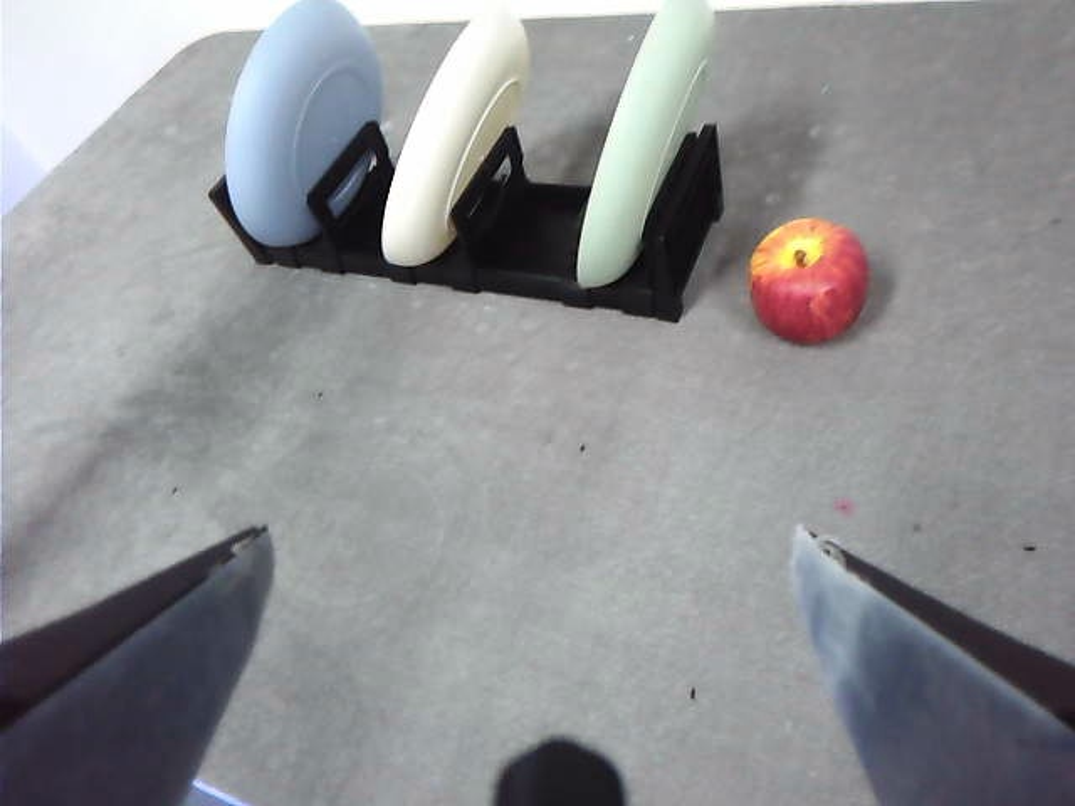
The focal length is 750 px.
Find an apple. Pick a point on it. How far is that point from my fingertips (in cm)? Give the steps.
Where the fingertips would meet: at (550, 546), depth ≈ 13.4 cm
Apple: at (808, 267), depth ≈ 44.9 cm
Ahead = object depth - fingertip depth = 44.9 - 13.4 = 31.5 cm
Right of the fingertips ≈ 15.2 cm
Down from the fingertips ≈ -10.5 cm
Distance = sqrt(ahead^2 + right^2 + down^2) = sqrt(31.5^2 + 15.2^2 + (-10.5)^2) = 36.5 cm
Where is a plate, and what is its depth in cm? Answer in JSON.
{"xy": [308, 91], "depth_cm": 54.0}
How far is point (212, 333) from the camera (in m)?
0.648
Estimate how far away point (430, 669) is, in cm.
42.3
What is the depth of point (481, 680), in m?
0.413
